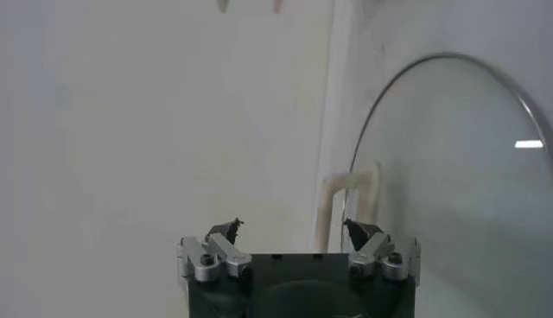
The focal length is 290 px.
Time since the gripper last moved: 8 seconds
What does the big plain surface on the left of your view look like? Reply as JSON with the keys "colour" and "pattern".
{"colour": "white", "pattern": "plain"}
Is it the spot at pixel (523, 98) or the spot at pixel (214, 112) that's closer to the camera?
the spot at pixel (523, 98)
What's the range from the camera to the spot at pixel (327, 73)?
61.3 centimeters
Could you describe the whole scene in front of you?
My dark gripper with silver-coloured joints is at the bottom of the view, facing a plain, pale surface. Beyond it is a whitish handle, and to the right is a large rounded, glass-like panel with a thin metallic rim. A small bright reflection shows on the panel.
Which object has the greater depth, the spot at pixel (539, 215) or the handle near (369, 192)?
the handle near (369, 192)
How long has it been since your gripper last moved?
8 seconds
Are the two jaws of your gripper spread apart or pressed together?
The two jaws are spread apart.
